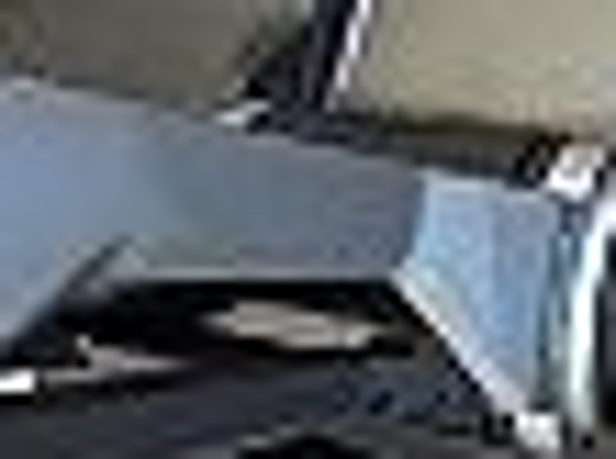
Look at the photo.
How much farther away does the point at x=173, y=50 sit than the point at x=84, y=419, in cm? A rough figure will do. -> 35 cm
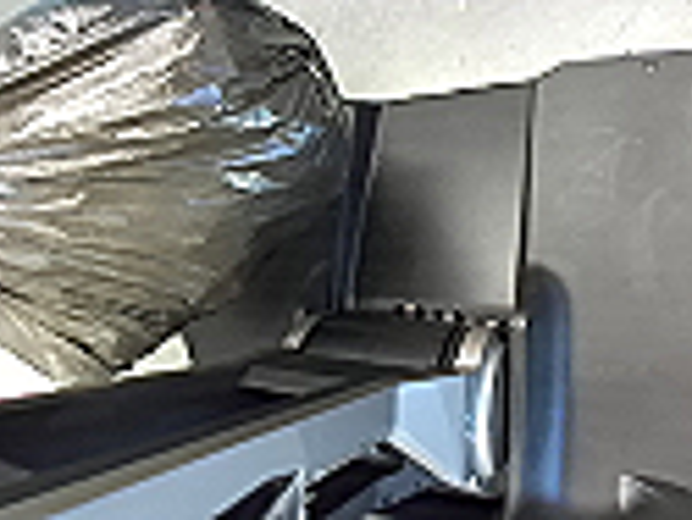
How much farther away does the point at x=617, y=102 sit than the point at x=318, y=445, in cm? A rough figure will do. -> 18 cm
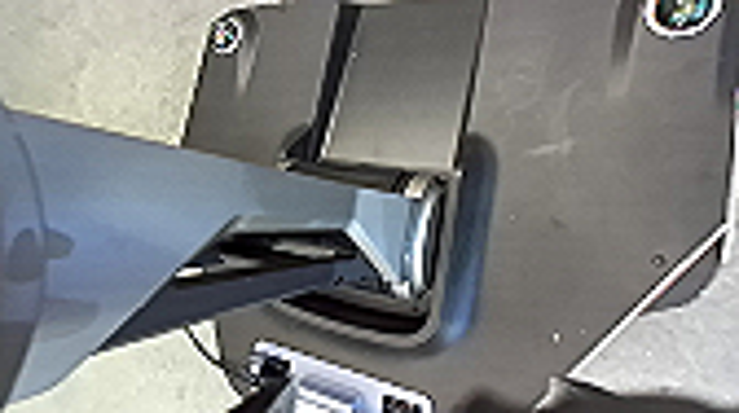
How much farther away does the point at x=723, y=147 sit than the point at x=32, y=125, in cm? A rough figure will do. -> 22 cm
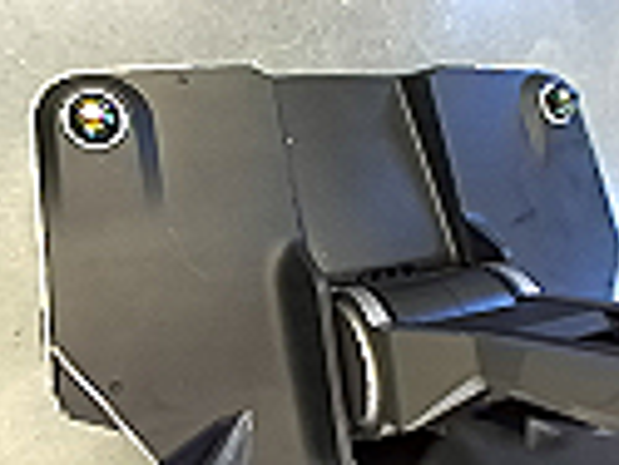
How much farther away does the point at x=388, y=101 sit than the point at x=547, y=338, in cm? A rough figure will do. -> 32 cm
